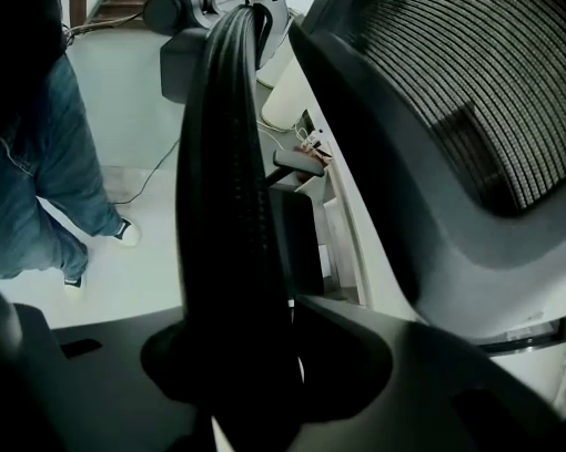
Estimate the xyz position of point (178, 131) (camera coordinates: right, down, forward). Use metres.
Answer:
(-0.603, -0.553, 0.777)

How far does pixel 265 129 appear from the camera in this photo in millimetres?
1142

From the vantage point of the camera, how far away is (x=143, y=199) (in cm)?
81.3

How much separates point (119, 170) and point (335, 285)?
139.1 centimetres

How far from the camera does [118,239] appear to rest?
67.1 centimetres

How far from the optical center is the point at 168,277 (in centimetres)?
79.8

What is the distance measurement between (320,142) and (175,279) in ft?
4.306

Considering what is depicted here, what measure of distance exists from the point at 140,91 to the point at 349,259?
1.737m

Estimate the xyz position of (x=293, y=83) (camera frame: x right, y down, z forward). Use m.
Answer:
(0.096, -0.985, 0.945)

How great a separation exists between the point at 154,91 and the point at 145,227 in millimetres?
926

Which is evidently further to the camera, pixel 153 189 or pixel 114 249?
pixel 153 189

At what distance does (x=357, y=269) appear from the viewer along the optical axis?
62.7cm

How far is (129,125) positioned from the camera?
61.6cm

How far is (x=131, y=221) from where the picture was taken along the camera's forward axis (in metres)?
0.750

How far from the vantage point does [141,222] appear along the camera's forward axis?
2.572ft

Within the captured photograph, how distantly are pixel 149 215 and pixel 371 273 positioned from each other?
1.156m

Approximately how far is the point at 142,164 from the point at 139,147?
0.106 meters

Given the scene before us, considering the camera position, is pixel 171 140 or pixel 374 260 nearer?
pixel 374 260

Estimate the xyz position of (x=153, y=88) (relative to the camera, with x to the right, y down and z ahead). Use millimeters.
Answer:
(-859, -939, 726)

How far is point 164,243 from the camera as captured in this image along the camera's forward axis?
2.738ft

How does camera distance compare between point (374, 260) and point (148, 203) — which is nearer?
point (374, 260)
